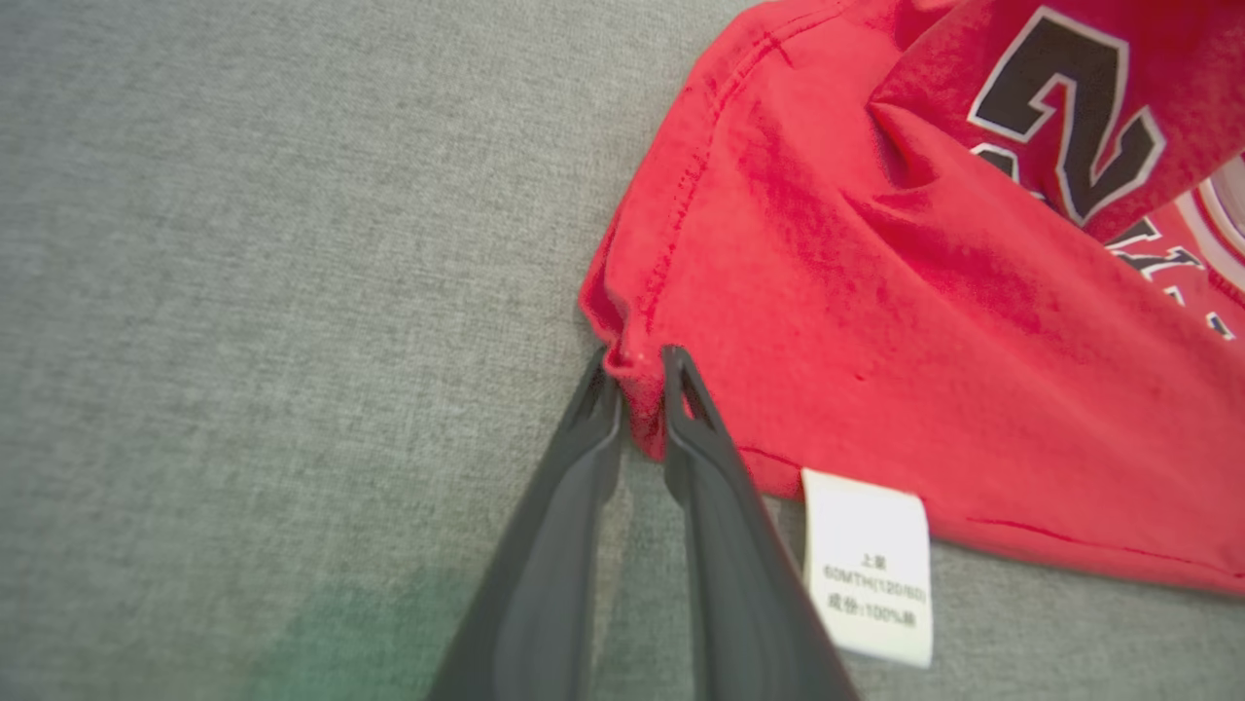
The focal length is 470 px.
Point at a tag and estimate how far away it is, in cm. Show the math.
Position in the image: (870, 566)
Edge pixels: (866, 483), (869, 656)
Apparent size = √((869 - 866)² + (656 - 483)²) = 173 px
Actual size ≈ 3.3 cm
Distance from the camera = focal length × actual size / apparent size = 470 × 3.3 / 173 = 9.0 cm
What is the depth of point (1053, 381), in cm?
13.4
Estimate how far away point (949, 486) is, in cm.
11.3
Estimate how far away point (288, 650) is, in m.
0.07
